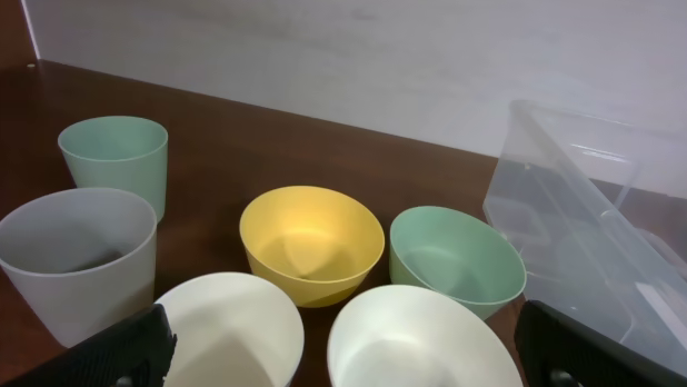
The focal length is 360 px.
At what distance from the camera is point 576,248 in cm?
25.4

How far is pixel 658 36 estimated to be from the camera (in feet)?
1.64

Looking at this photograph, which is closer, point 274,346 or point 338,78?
point 274,346

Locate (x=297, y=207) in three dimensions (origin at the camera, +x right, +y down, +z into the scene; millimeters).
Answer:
(-44, 13, 349)

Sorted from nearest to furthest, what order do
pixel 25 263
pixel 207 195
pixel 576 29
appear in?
pixel 25 263 < pixel 207 195 < pixel 576 29

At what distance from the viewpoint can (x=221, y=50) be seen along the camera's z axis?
566mm

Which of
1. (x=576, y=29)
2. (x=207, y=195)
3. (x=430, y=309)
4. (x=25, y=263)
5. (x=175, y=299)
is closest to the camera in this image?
(x=175, y=299)

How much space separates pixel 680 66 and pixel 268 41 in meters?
0.61

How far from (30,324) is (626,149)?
555 millimetres

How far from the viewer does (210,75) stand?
0.59 meters

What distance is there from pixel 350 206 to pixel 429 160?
0.26m

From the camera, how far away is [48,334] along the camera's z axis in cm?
23.7

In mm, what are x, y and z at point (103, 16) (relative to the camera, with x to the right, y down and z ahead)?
(-368, -273, 555)

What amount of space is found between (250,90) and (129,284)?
448 millimetres

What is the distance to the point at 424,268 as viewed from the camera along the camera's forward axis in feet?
1.17

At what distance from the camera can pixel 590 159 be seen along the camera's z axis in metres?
0.39

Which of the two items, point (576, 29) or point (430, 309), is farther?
point (576, 29)

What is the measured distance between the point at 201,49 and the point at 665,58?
693mm

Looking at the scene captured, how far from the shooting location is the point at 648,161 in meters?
0.39

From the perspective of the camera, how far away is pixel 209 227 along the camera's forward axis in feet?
1.14

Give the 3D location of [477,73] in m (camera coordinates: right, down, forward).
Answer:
(0.205, -0.183, 0.548)

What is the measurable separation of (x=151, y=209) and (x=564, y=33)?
22.51 inches

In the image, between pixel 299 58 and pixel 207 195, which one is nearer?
pixel 207 195
